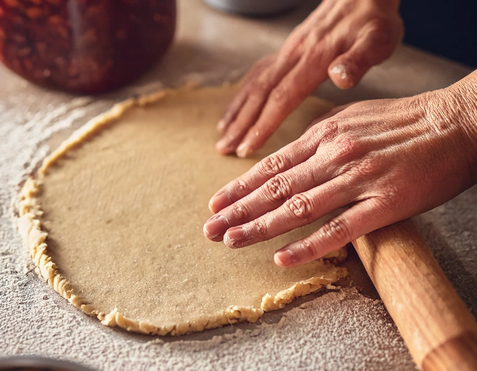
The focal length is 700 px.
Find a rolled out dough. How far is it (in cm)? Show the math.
Position in the image: (156, 220)
Opposite edges: (30, 179), (335, 280)
Apparent size = sqrt((335 - 30)^2 + (280 - 179)^2) = 321 px
Physical size ≈ 25.0 cm
Depth = focal length * physical size / apparent size = 700 * 25.0 / 321 = 54.5 cm
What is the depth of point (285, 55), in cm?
64.1
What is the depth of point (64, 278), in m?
0.516
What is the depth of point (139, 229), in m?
0.545
